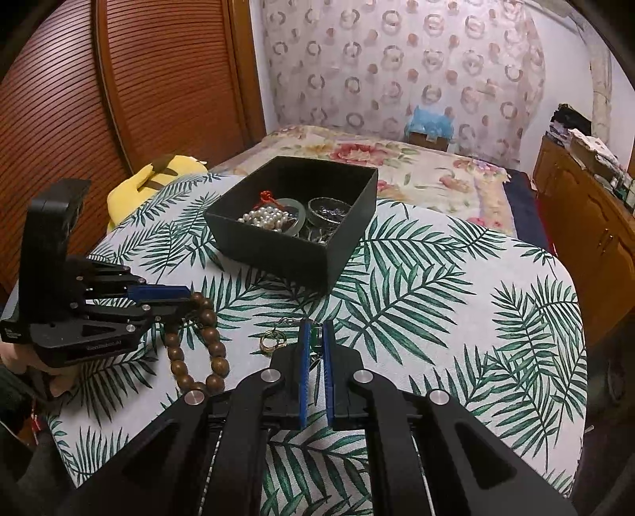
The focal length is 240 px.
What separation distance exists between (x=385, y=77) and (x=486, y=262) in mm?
1924

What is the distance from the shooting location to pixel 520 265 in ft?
0.649

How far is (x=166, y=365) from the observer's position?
16.5 cm

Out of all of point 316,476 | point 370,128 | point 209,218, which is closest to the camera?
point 316,476

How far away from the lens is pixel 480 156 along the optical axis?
148.5 cm

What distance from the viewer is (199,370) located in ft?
0.536

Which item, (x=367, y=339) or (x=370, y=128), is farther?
(x=370, y=128)

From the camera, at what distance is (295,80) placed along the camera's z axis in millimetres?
1655

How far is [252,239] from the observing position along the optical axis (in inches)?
7.63

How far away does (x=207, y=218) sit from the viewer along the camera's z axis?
205 millimetres

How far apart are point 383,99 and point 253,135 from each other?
1.086 meters

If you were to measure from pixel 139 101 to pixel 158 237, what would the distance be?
0.789m

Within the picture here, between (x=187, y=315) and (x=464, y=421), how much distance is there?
0.212 metres

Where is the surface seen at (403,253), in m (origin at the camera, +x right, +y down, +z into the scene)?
(0.084, -0.013, 0.226)

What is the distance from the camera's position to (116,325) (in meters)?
0.120

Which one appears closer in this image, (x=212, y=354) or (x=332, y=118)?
(x=212, y=354)

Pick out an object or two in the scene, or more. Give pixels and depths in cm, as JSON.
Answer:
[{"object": "yellow plush", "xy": [155, 178], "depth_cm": 59.0}, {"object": "floral bed", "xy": [397, 158], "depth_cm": 102.3}]

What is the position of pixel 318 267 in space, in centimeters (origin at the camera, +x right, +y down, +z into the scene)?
(0.2, 0.0, 17.9)
